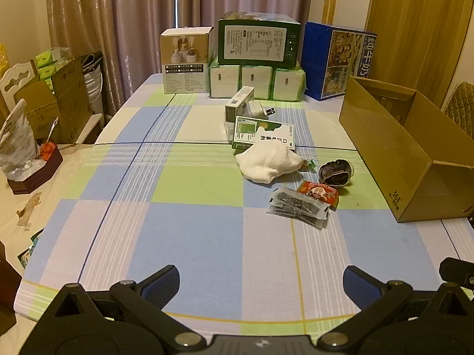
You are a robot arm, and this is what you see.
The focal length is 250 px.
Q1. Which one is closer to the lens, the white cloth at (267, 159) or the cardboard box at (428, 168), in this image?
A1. The cardboard box.

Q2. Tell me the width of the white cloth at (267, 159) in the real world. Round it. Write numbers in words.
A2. Three inches.

